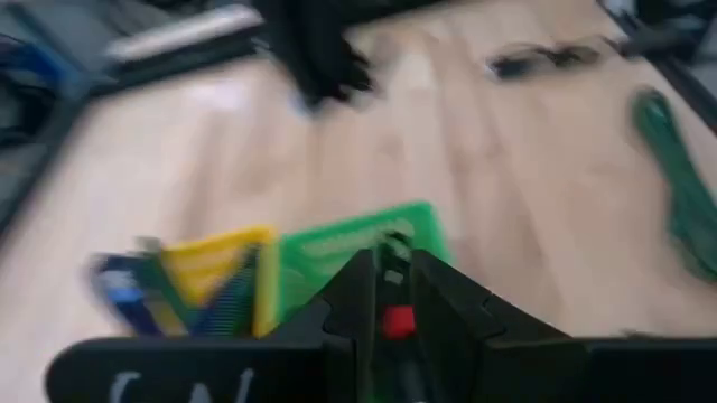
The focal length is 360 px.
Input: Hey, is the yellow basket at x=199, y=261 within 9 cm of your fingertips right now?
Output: No.
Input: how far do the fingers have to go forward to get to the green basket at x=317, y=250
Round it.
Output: ~13 cm.
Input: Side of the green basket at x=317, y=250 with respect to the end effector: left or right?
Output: Left.
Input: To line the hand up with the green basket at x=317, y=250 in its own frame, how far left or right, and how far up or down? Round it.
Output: Left by 4 cm; down by 6 cm.
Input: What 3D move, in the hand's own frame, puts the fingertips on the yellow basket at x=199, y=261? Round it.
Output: Left by 13 cm; down by 8 cm; forward by 15 cm.
